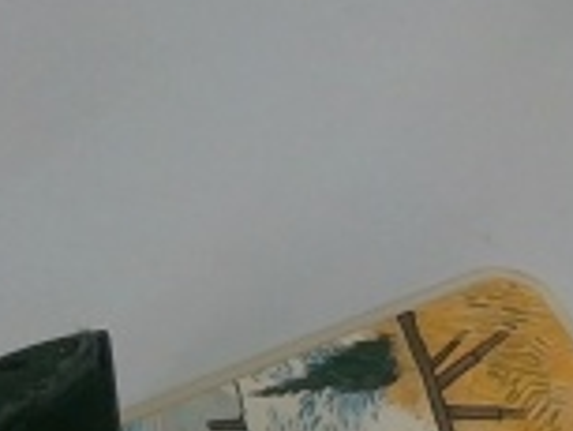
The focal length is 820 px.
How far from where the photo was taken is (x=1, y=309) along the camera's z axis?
21.8 cm

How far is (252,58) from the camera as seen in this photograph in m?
0.273

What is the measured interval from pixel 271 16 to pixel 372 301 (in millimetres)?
120

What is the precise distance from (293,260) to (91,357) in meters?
0.132

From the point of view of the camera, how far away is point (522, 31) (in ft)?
0.894

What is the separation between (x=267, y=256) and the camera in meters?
0.220

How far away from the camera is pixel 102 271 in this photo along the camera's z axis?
0.222m

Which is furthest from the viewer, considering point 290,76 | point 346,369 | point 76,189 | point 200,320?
point 290,76

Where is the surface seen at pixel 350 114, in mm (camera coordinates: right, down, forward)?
(20, -30, 253)

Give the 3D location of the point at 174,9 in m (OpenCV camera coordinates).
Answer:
(-0.035, -0.068, 0.292)

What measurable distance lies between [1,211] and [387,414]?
4.91 inches

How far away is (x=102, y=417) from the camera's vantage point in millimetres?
89

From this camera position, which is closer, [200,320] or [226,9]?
[200,320]

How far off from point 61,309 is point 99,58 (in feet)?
0.313

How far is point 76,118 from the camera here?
260mm

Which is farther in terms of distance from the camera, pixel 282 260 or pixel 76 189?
pixel 76 189

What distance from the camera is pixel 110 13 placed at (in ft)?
0.960

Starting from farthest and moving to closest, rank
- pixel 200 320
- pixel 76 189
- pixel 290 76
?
pixel 290 76 > pixel 76 189 > pixel 200 320

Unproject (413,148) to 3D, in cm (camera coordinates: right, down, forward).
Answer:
(3.8, -2.0, 24.2)

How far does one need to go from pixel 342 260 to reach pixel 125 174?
6.9cm

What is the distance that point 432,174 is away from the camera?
23.4 cm

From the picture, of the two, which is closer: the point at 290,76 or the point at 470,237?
the point at 470,237

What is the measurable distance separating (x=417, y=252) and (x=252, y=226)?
0.045 m
